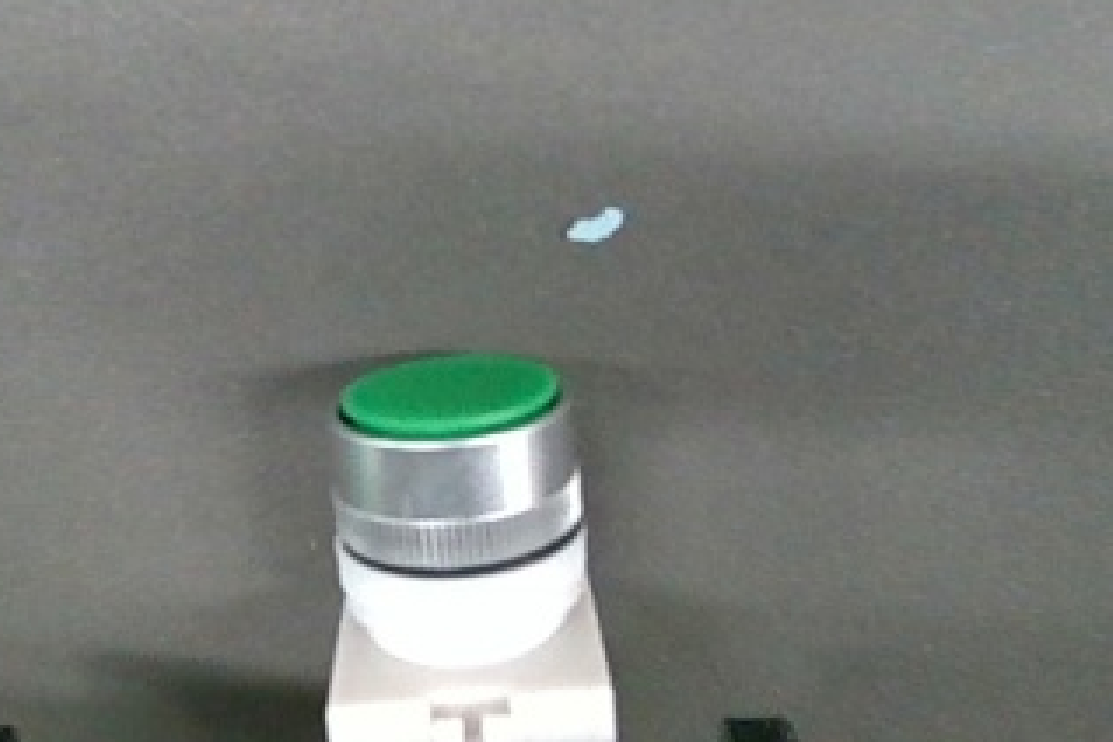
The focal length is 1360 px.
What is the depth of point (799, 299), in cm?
16.5
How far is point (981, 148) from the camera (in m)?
0.161
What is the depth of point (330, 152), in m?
0.160
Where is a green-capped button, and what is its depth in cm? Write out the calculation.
Position in the image: (432, 400)
Edge pixels: (344, 397), (558, 397)
Size in the image = 558 - 344 = 214 px
Actual size ≈ 2.4 cm
Depth = focal length × actual size / size in the image = 1360 × 2.4 / 214 = 15.3 cm
